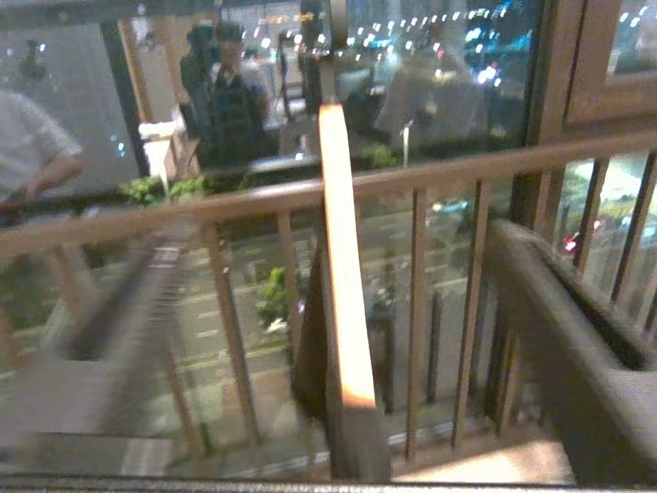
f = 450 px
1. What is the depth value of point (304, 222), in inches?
Approximately 30.5 in.
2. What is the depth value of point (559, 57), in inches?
Approximately 32.3 in.
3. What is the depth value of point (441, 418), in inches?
Approximately 43.9 in.
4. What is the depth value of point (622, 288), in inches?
Approximately 41.8 in.
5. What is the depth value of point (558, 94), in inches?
Approximately 33.4 in.
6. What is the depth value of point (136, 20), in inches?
Approximately 25.4 in.
